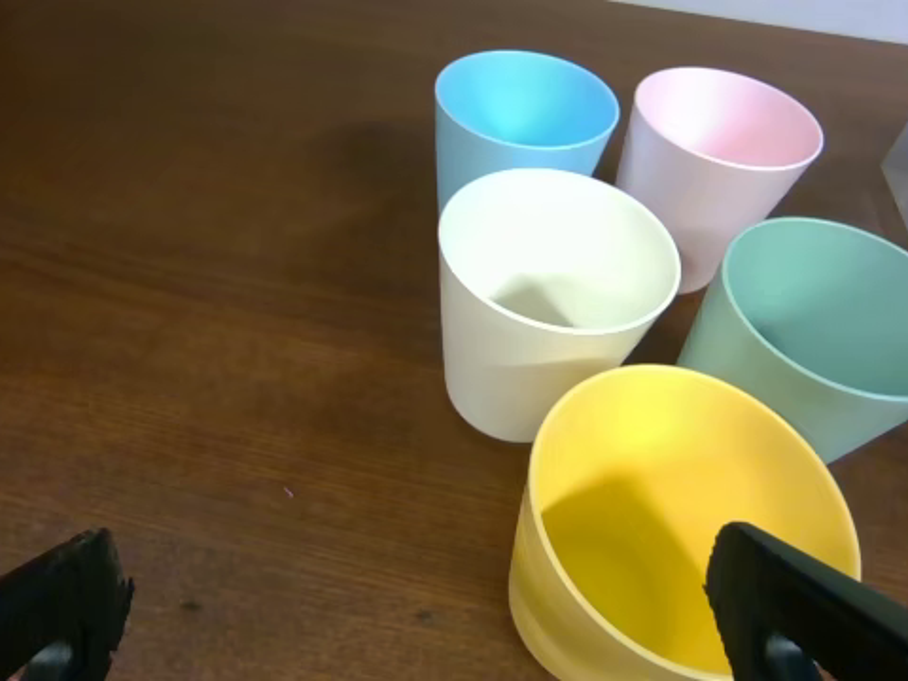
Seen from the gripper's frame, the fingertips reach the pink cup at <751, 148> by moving 15.0 centimeters right, 2.9 centimeters up and 22.0 centimeters forward.
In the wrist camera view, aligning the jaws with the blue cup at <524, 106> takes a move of 4.7 centimeters right and 4.5 centimeters up.
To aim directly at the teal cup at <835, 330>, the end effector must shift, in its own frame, down.
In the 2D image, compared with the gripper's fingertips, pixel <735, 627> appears lower.
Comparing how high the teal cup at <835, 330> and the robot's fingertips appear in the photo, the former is higher.
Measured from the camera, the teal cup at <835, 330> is 23.1 centimeters away.
